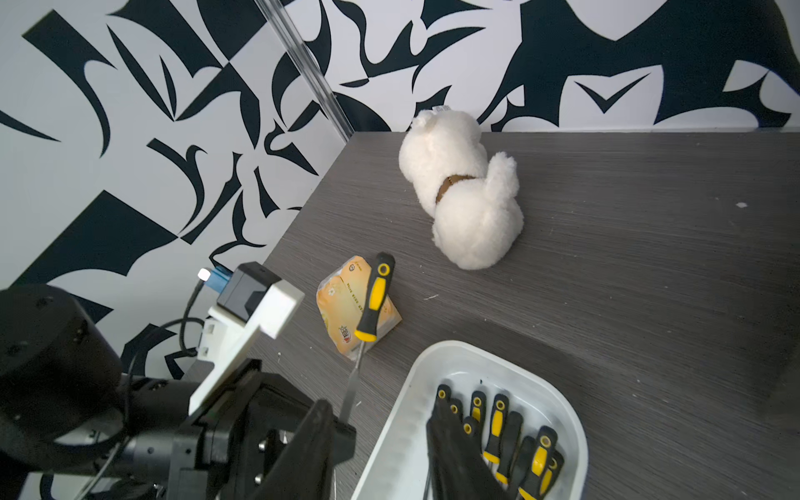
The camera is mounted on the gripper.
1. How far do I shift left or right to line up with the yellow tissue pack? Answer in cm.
7.2 to the left
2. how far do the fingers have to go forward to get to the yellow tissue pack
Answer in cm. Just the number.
31.8
